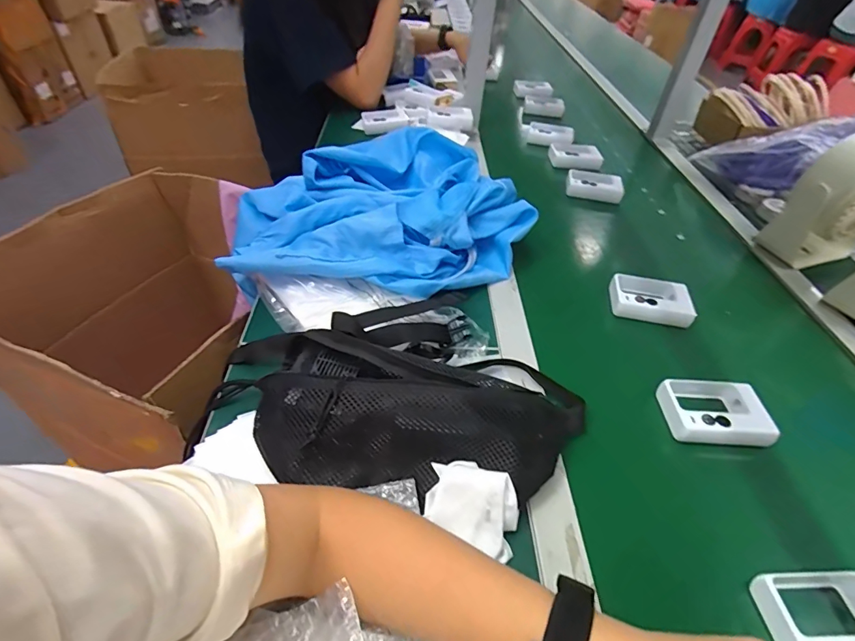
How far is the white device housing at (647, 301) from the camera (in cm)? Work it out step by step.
Opposite edges: (609, 293), (694, 308)
Actual size ≈ 11.7 cm
Size in pixels = sqrt((694 - 609)^2 + (308 - 293)^2) = 86 px
Focal length ≈ 440 px
Distance = focal length * actual size / size in pixels = 440 * 11.7 / 86 = 59.9 cm
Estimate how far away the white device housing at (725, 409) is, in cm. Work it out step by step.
Opposite edges: (660, 409), (770, 416)
Actual size ≈ 11.5 cm
Size in pixels = sqrt((770 - 660)^2 + (416 - 409)^2) = 110 px
Distance = focal length * actual size / size in pixels = 440 * 11.5 / 110 = 46.0 cm
